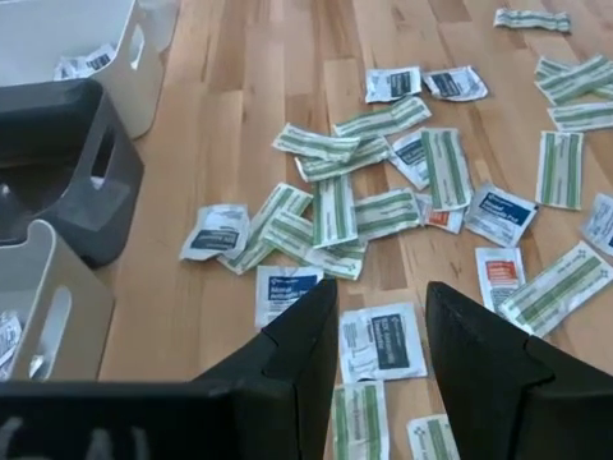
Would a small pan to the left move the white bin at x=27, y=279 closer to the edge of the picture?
No.
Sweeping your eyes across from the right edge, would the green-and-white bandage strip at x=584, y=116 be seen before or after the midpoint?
Before.
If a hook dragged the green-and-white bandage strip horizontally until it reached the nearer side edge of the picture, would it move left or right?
Right.
